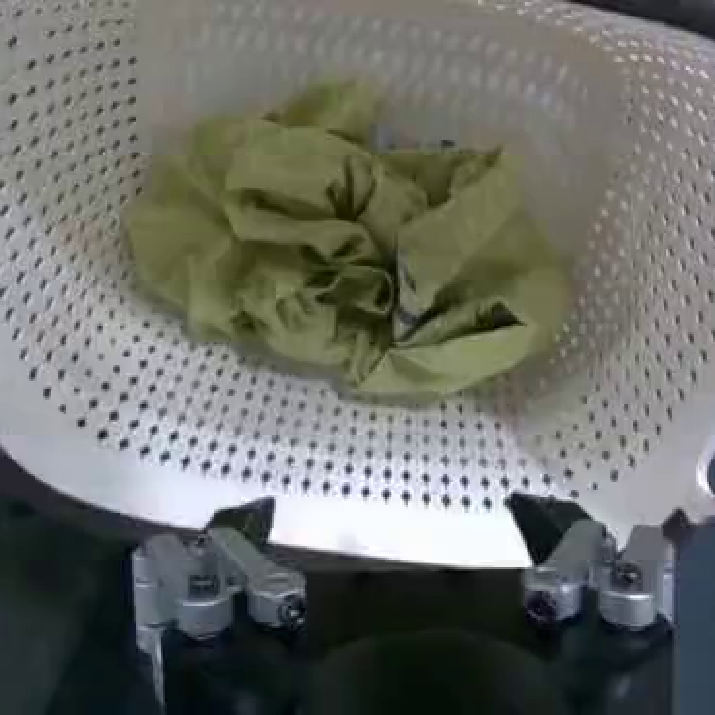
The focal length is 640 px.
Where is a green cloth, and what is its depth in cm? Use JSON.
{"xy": [337, 251], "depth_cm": 44.1}
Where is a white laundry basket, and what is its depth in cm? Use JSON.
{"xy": [694, 144], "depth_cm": 36.9}
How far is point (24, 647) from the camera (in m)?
0.540
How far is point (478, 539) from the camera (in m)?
0.391
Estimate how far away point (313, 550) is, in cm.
37.2
